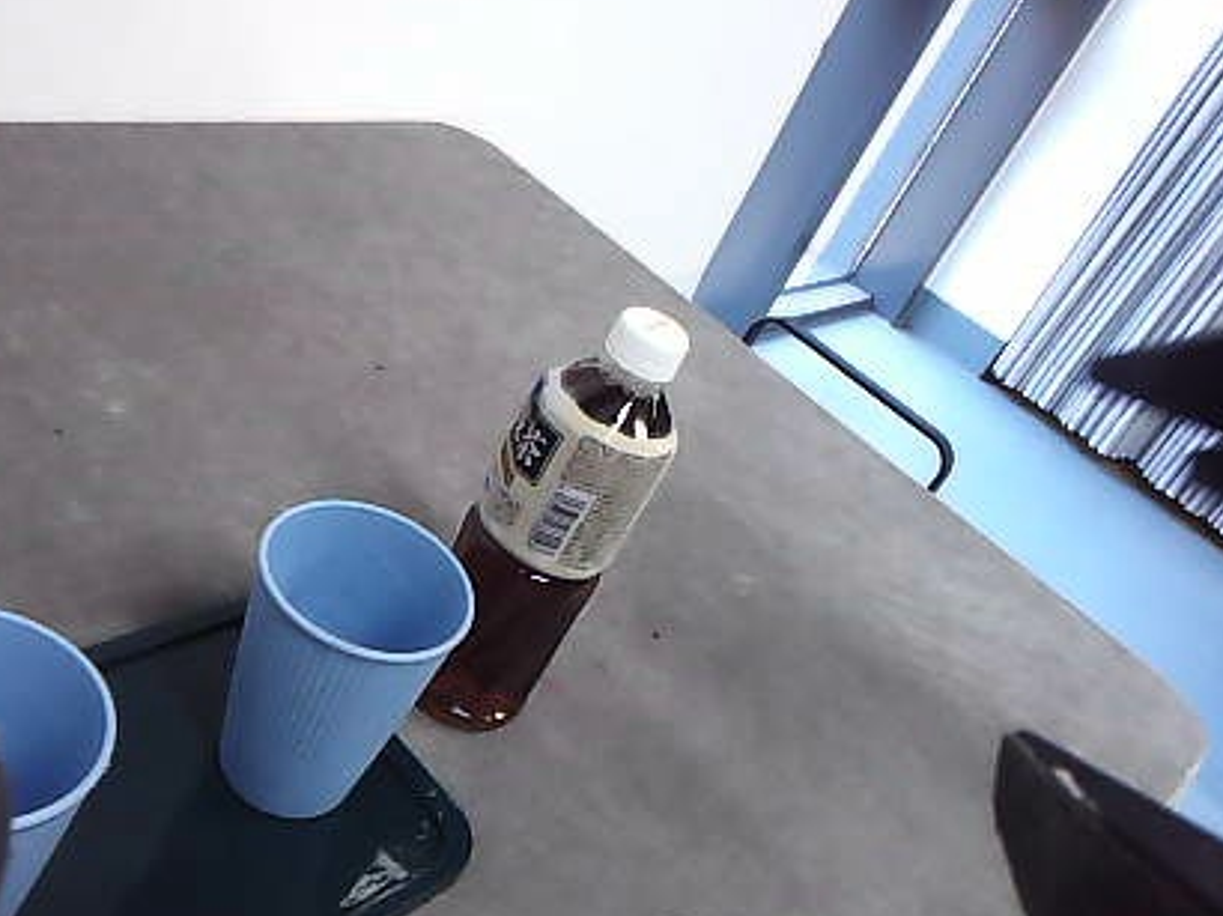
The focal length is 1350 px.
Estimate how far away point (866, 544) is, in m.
0.920
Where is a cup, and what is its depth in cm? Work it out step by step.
Pixel: (359, 595)
Edges: (318, 811), (380, 507)
Size in the image = √((380 − 318)² + (811 − 507)²) = 310 px
Real size ≈ 12.4 cm
Distance from the camera = focal length × real size ÷ size in the image = 1350 × 12.4 ÷ 310 = 54.0 cm
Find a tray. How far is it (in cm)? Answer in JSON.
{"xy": [180, 908], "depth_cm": 49.0}
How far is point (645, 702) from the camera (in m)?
0.695
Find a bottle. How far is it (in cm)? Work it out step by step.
Pixel: (574, 481)
Edges: (486, 478), (613, 555)
Size in the image = √((613 − 486)² + (555 − 478)²) = 149 px
Real size ≈ 6.2 cm
Distance from the camera = focal length × real size ÷ size in the image = 1350 × 6.2 ÷ 149 = 56.2 cm
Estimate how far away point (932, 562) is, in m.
0.938
